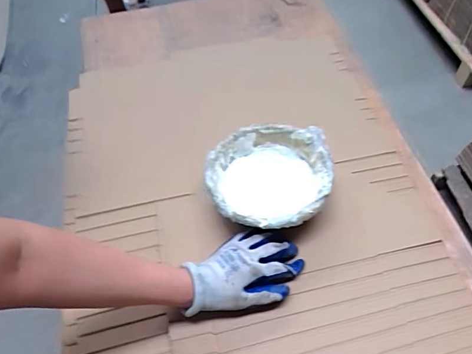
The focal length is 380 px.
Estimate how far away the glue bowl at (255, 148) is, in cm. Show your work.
Endpoints: (204, 177), (334, 177)
True size ≈ 20.4 cm
Size in pixels = 334 - 204 = 130 px
Distance from the camera = focal length · true size / size in pixels = 380 · 20.4 / 130 = 59.6 cm
